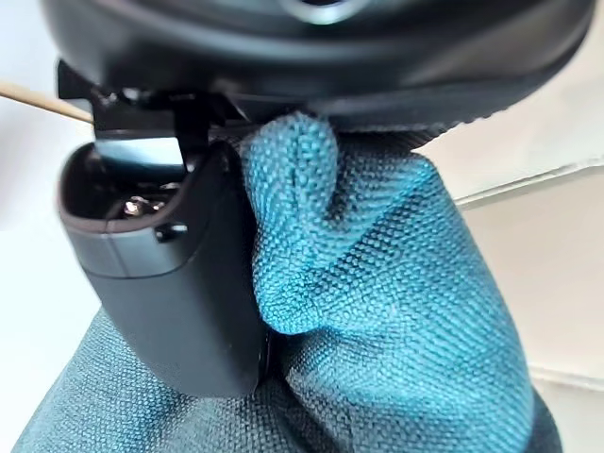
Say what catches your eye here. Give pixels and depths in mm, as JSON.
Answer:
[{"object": "blue cloth", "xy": [378, 284], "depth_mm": 59}]

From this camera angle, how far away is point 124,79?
51 mm

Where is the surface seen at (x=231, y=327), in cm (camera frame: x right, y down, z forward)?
(-1.7, 2.1, 6.2)

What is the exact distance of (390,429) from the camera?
65 mm

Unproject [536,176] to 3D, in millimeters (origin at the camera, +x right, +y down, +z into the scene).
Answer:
(220, -52, 274)

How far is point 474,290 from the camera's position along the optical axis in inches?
2.45

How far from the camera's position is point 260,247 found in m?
0.06

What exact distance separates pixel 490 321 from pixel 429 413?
0.03 meters

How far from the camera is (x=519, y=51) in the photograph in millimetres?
45

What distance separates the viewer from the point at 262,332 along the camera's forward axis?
0.227 feet

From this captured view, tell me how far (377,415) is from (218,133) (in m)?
0.07

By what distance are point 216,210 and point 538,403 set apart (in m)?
0.09

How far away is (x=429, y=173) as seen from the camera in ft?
0.20

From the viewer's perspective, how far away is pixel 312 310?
6.0 cm

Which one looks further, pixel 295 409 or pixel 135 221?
pixel 295 409

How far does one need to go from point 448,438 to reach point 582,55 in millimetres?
278
